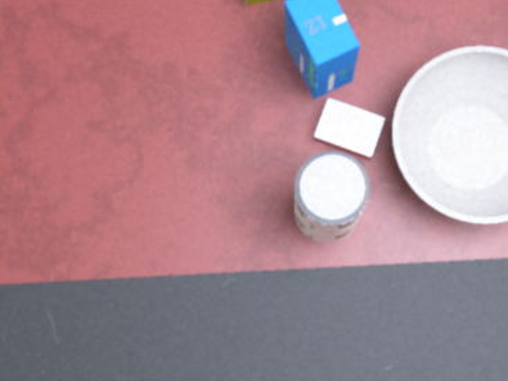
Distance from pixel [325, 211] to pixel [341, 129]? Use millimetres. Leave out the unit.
142

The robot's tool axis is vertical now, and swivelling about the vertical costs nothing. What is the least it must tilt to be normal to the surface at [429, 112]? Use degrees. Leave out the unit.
49

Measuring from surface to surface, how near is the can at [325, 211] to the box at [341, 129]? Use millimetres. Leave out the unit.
25

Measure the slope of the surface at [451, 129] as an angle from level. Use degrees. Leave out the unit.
0

